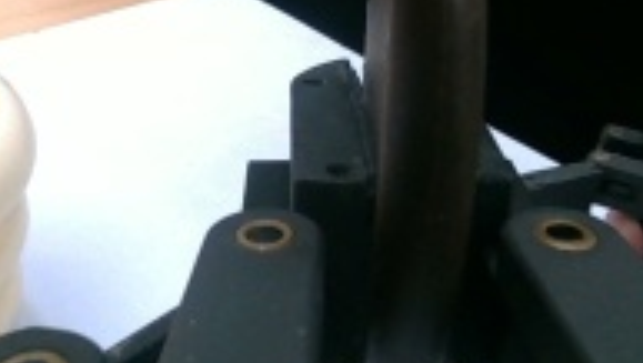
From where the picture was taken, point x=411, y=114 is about 0.071 m away.
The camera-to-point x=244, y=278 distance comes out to 0.071 m.
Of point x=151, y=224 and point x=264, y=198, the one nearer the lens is point x=264, y=198.
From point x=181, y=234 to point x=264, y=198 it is 0.269 m.
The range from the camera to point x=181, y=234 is 0.355 m.
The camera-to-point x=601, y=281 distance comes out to 0.071 m.
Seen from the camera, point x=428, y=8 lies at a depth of 0.067 m.
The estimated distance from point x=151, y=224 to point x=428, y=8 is 0.305 m.
